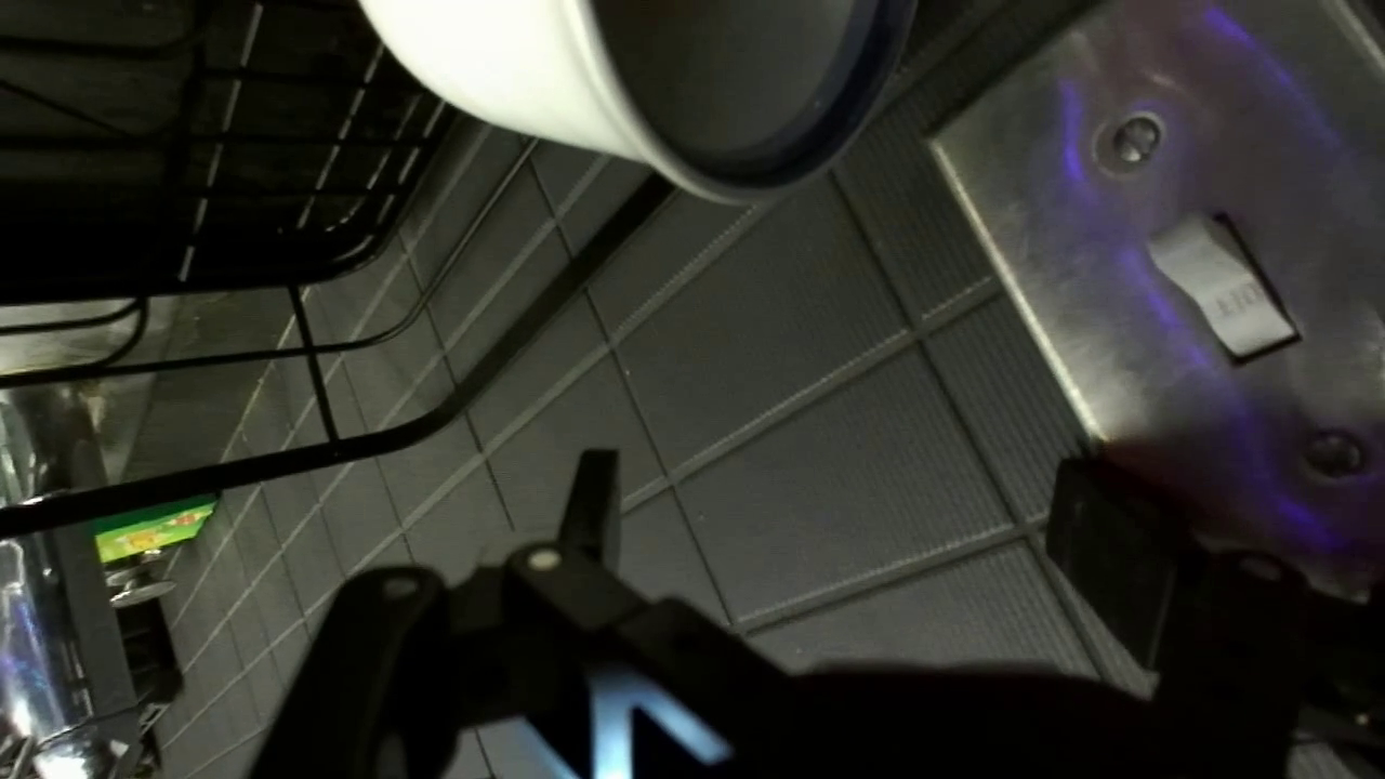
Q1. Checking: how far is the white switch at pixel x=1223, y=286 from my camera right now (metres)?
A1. 0.130 m

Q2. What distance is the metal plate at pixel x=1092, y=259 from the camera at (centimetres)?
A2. 14.7 cm

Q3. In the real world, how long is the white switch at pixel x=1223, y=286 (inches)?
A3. 1.0 in

